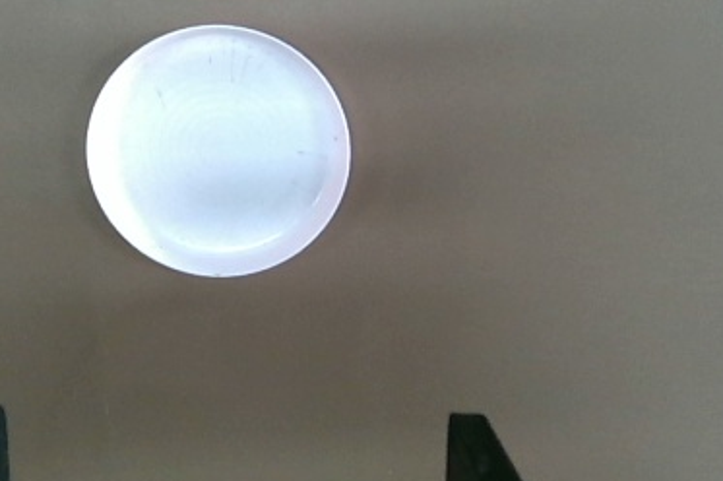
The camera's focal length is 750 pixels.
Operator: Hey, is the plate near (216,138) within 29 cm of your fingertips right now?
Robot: No
